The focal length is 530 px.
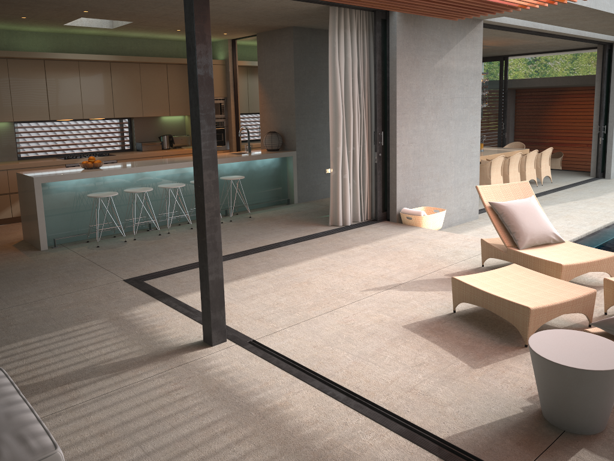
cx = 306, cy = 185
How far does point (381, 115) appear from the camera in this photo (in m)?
7.42

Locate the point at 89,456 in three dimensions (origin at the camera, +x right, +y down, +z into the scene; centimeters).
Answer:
(-106, 132, 259)

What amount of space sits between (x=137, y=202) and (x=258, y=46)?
12.2 feet

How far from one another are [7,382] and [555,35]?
1114 centimetres

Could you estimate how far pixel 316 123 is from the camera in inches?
364

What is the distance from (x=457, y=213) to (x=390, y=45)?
2996mm

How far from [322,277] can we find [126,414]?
2.62 m

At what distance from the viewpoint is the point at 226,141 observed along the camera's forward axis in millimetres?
10478

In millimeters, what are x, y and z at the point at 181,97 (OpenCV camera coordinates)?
(-2355, -1664, 9983)

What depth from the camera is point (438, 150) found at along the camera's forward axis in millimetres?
8058

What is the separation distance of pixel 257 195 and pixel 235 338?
499 centimetres

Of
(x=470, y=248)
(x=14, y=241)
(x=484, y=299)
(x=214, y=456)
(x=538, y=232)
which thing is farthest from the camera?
(x=14, y=241)

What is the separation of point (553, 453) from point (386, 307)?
6.45 feet

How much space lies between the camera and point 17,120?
817 cm

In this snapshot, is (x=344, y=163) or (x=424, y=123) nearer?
(x=344, y=163)

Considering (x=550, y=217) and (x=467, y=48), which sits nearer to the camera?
(x=467, y=48)

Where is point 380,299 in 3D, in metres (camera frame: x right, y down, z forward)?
(0.64, 0.99, 4.61)

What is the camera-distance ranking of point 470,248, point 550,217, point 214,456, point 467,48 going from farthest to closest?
point 550,217 → point 467,48 → point 470,248 → point 214,456

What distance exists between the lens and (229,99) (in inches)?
406

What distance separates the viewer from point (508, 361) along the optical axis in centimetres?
346

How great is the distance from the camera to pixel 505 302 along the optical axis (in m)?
3.77

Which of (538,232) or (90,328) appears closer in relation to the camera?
(90,328)

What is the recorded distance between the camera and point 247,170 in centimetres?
858
